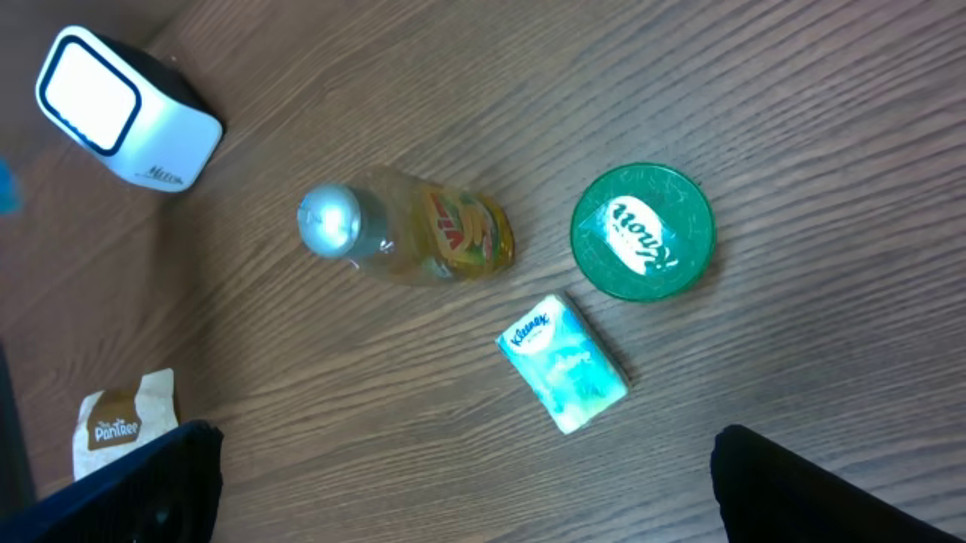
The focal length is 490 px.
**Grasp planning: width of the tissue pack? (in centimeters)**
5.1 centimetres

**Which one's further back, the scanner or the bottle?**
the scanner

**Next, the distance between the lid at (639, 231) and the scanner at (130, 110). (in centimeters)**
41.9 centimetres

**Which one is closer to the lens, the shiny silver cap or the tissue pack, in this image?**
the shiny silver cap

